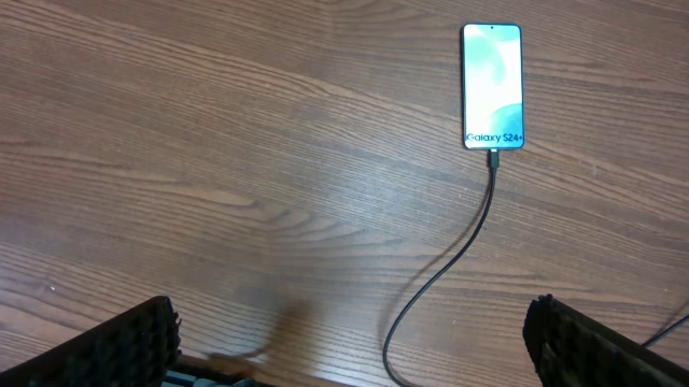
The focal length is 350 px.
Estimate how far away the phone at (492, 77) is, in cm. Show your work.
Actual span ~ 15.5 cm
Edge pixels: (491, 24), (494, 149)
Apparent span = sqrt((494 - 491)**2 + (149 - 24)**2) = 125 px
Distance from the camera = focal length * actual span / apparent span = 350 * 15.5 / 125 = 43.4 cm
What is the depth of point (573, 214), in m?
0.435
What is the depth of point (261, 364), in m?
0.405
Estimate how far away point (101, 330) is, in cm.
7.3
